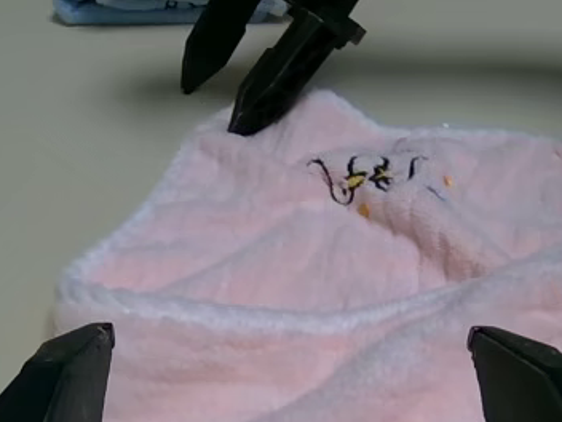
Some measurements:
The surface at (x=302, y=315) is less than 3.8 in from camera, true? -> Nope
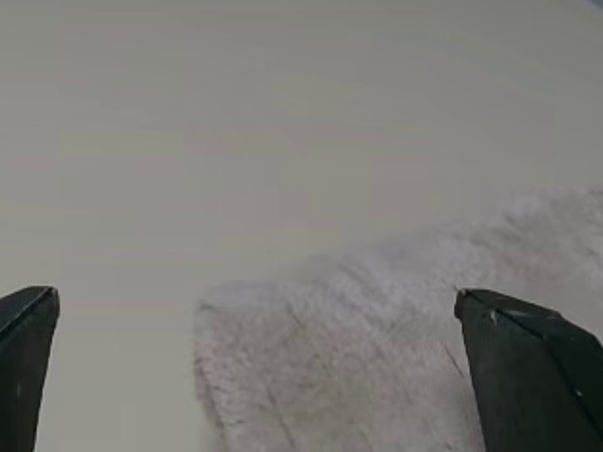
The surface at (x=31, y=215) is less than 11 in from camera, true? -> Nope
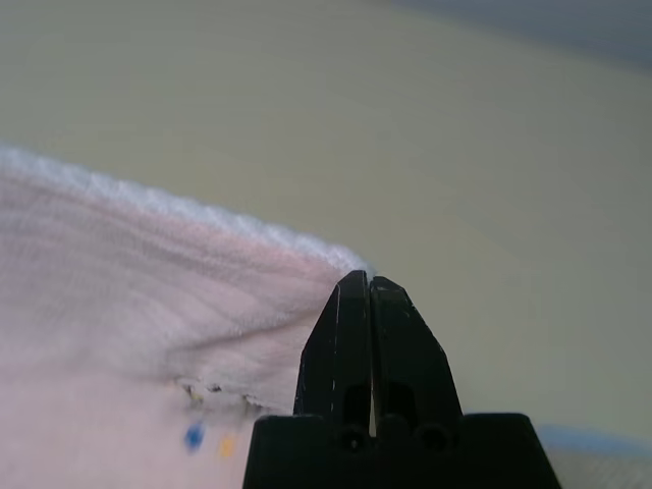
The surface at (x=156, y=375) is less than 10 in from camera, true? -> Yep
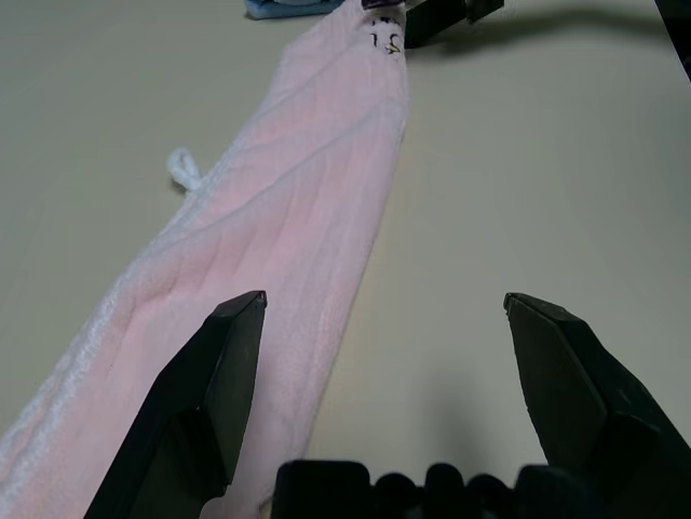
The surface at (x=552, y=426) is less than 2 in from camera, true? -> Nope
